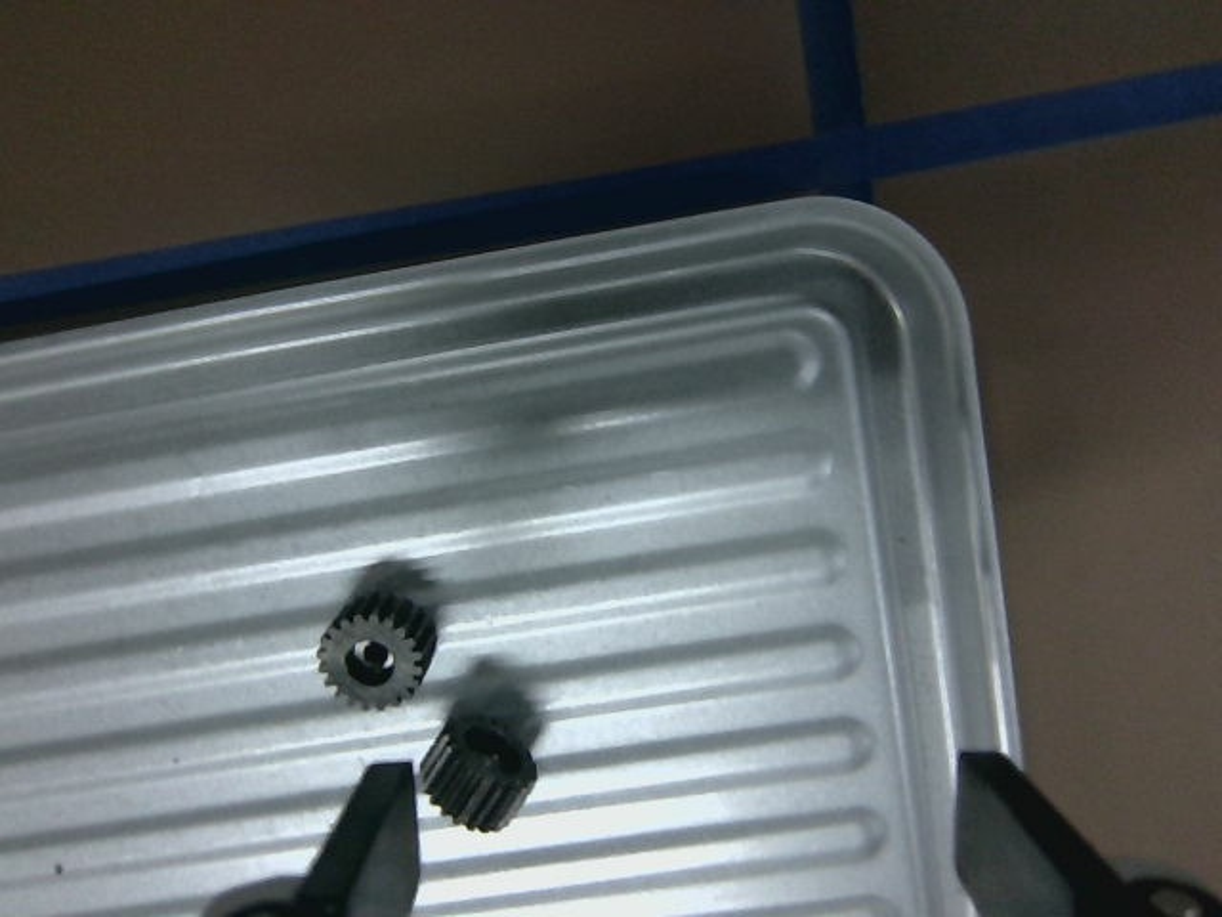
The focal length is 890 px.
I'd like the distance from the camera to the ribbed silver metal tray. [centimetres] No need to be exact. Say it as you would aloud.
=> Seventeen centimetres.
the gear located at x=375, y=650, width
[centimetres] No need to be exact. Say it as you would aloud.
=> Two centimetres.
